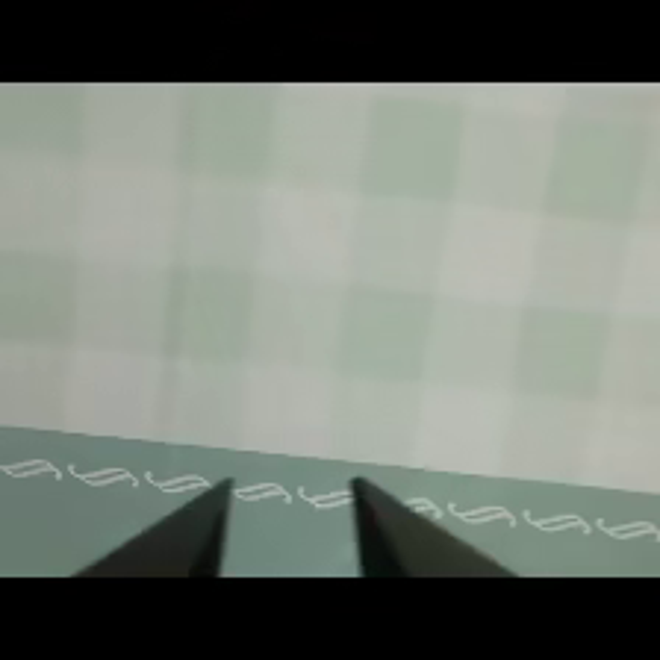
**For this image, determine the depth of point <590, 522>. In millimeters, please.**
328mm

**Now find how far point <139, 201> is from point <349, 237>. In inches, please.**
3.7in

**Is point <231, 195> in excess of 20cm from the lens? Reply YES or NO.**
YES

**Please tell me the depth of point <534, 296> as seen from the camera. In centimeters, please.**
30.8cm

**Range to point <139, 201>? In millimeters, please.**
299mm

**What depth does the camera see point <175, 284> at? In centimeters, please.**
30.7cm

